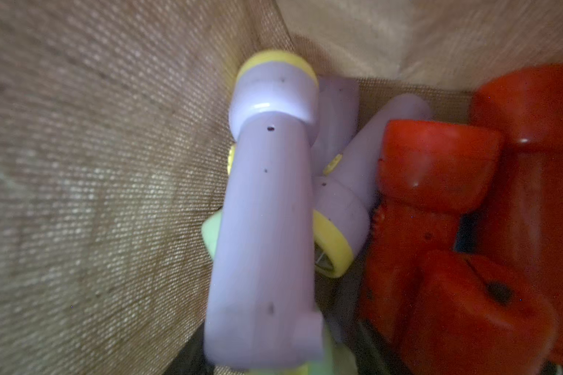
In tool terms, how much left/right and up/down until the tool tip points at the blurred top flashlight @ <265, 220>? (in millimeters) left 8, up 45
